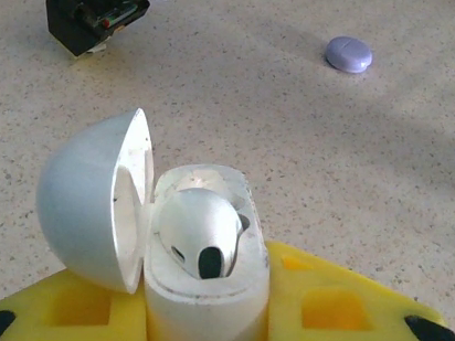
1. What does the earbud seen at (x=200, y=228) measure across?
~14 mm.
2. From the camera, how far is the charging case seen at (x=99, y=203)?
~63 mm.
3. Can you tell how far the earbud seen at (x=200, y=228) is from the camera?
~66 mm.
